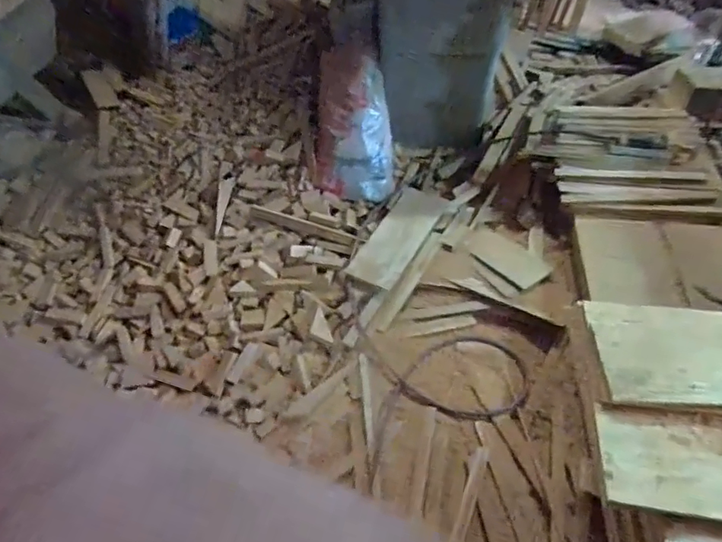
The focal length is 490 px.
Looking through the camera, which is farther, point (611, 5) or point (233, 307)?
point (611, 5)

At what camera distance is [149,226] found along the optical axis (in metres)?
1.74

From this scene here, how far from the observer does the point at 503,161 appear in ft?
6.09

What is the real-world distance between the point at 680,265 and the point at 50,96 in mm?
2297

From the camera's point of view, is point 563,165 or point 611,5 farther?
point 611,5

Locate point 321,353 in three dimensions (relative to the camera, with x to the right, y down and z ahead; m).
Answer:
(-0.124, 0.257, 1.517)

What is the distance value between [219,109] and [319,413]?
4.307 ft

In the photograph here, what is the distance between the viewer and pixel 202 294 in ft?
5.29

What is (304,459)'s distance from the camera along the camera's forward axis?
136.0 centimetres

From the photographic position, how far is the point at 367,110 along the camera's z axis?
178.1 cm

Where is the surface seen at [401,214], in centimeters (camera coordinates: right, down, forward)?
(14.2, -20.2, 176.0)

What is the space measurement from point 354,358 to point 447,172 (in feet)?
2.85

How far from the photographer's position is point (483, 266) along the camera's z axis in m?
1.67

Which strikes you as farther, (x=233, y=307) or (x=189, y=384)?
(x=233, y=307)

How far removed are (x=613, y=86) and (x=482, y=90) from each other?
0.83 metres

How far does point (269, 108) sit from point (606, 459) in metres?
1.68

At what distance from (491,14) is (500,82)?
0.29 metres

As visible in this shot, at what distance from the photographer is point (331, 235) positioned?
1711 mm

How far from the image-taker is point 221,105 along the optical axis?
201.6 cm

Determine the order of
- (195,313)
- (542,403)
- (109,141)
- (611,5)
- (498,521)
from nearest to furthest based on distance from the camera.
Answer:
(498,521) < (542,403) < (195,313) < (109,141) < (611,5)

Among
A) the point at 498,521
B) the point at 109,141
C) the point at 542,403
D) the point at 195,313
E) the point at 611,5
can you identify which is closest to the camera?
the point at 498,521

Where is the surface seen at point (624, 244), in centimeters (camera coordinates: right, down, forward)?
(84.6, -8.4, 161.0)

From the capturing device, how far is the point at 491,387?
1452 mm
